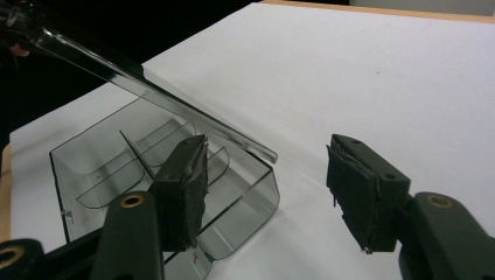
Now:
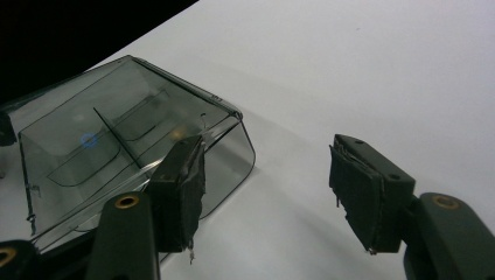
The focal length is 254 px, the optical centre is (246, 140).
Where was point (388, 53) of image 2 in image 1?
[407, 99]
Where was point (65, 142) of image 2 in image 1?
[91, 162]
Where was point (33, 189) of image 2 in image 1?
[67, 216]
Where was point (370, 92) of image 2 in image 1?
[390, 140]
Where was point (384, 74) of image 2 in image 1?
[403, 122]
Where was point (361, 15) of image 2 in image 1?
[380, 56]
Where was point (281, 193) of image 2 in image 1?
[303, 237]
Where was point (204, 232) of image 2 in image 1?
[228, 270]
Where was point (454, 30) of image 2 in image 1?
[472, 83]
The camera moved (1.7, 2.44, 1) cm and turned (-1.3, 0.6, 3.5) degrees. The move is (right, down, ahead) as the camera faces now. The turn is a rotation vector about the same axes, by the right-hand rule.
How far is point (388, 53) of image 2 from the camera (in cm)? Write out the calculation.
Match in image 1: (407, 99)
Lens distortion: small
With the camera's turn undone = (407, 99) rotated by (1.3, -0.6, -3.5) degrees = (401, 84)
Disparity in y = 84 - 53 = 31 px
Pixels from centre = 84 - 140 = -56 px
Depth = (focal length * move down - pixels from centre * move ahead) / disparity = (254 * 2.44 - (-56) * 1) / 31 = (619.76 - (-56)) / 31 = 675.76 / 31 = 21.8 cm
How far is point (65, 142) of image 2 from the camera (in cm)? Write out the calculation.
Match in image 1: (91, 162)
Lens distortion: small
With the camera's turn undone = (91, 162) rotated by (1.3, -0.6, -3.5) degrees = (89, 166)
Disparity in x = 89 - 65 = 24 px
Pixels from centre = 89 - 246 = -157 px
Depth = (focal length * move right - pixels from centre * move ahead) / disparity = (254 * 1.7 - (-157) * 1) / 24 = (431.8 - (-157)) / 24 = 588.8 / 24 = 24.5 cm
